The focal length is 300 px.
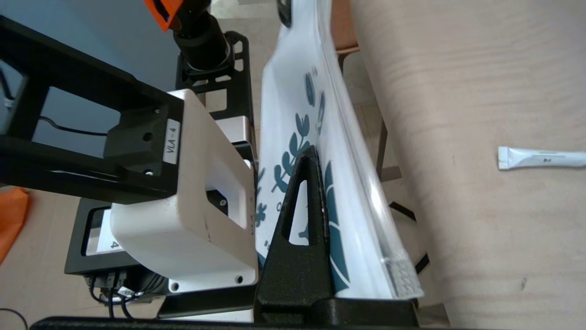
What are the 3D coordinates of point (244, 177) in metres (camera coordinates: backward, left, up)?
(-0.440, 0.077, -0.018)

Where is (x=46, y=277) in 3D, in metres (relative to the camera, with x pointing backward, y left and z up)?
(-1.114, 0.952, -0.429)

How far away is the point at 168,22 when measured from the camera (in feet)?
1.543

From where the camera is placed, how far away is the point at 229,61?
576 mm

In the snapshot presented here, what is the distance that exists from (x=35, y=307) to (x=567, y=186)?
1.521 meters

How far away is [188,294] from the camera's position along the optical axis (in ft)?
1.397

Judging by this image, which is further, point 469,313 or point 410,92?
point 410,92

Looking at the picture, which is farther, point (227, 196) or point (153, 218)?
point (227, 196)

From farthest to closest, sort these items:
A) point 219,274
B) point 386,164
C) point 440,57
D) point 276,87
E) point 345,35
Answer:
point 386,164 > point 345,35 > point 219,274 > point 440,57 > point 276,87

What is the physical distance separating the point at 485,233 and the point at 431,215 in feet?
0.151

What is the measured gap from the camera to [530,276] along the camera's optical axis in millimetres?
222

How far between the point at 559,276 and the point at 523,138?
11.8 cm

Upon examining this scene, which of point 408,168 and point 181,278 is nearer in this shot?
point 408,168

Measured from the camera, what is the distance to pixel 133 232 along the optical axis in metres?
0.232

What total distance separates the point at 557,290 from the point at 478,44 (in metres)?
0.243

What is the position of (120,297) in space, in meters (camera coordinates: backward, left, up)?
(-0.437, 0.262, -0.197)

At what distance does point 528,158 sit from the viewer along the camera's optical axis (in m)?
0.249

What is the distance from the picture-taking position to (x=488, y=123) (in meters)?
0.278

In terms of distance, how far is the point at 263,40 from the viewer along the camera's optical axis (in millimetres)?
1525

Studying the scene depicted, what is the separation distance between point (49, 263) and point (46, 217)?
0.712ft

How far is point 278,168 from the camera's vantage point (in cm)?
15.5

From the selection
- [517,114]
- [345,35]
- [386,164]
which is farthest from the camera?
[386,164]

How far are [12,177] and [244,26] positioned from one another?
1.635 metres
